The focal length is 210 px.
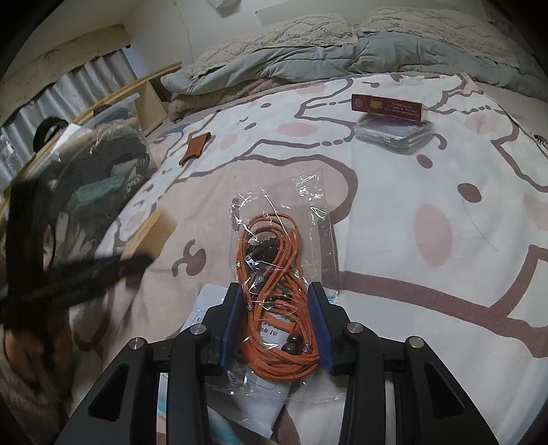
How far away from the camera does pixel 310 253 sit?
0.131 meters

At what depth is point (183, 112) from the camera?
30.09 inches

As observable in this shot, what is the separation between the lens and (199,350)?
0.066 meters

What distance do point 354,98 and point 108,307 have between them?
369 millimetres

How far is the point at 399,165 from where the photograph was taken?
0.154 meters

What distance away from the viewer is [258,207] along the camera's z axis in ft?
0.581

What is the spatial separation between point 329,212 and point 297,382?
0.111 m

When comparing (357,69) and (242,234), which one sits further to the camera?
(357,69)

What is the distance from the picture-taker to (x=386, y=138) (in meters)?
0.170

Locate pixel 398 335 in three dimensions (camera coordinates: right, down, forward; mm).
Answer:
(58, 47, 79)

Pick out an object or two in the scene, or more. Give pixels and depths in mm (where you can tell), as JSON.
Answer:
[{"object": "bagged orange cord", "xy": [274, 287]}, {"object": "red box", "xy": [387, 106], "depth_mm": 180}, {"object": "clear case", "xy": [393, 135]}]

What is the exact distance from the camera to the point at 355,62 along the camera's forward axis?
18.18 inches

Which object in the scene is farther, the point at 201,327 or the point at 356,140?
the point at 356,140

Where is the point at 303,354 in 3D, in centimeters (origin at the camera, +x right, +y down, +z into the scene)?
(1.3, 5.7, 9.0)

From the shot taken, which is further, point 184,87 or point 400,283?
point 184,87

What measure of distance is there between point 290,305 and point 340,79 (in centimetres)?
43.0

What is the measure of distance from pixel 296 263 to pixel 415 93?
0.365 meters

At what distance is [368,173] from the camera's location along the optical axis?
0.161 m
